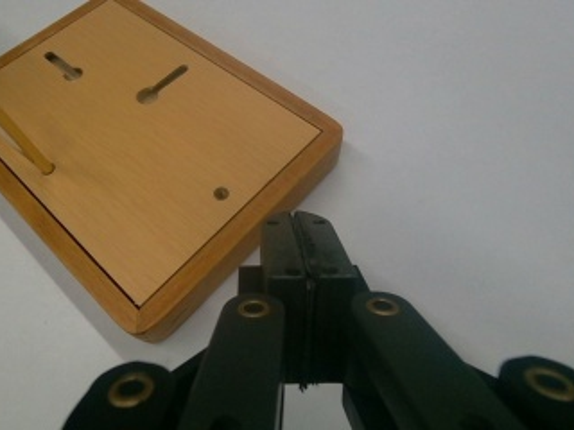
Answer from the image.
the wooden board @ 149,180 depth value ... 16.1 cm.
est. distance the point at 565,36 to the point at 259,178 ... 19.6 cm.
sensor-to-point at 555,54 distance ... 21.9 cm.
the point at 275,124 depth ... 17.3 cm.
